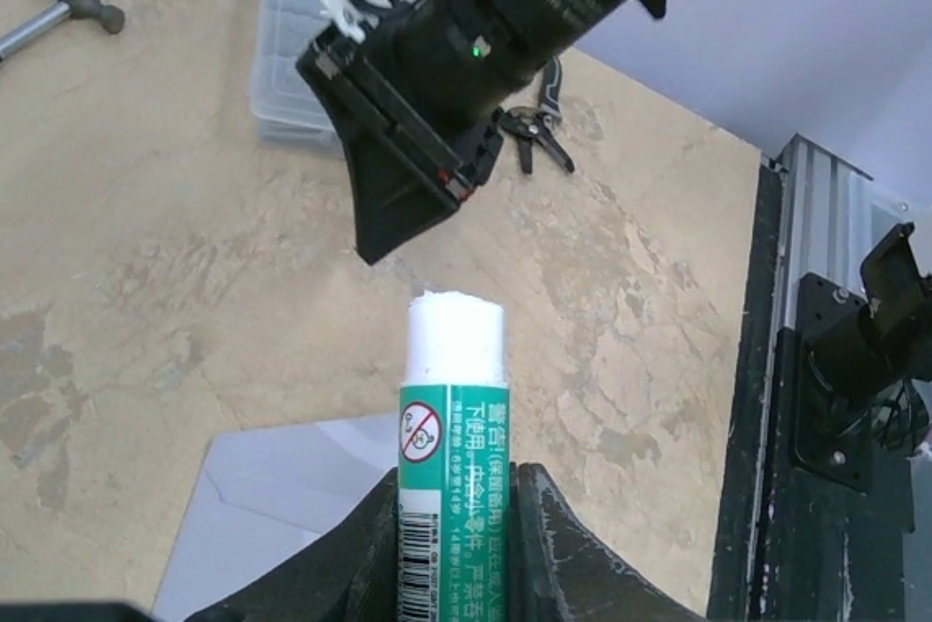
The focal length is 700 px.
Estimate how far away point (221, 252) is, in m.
0.45
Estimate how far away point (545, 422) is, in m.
0.47
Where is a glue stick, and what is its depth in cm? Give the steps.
Pixel: (452, 461)
Edge pixels: (399, 519), (506, 519)
Size in the image = 506 - 399 = 107 px
Real size ≈ 1.8 cm
Distance from the camera = focal length * real size / size in the image = 700 * 1.8 / 107 = 11.8 cm
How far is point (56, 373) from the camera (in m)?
0.38
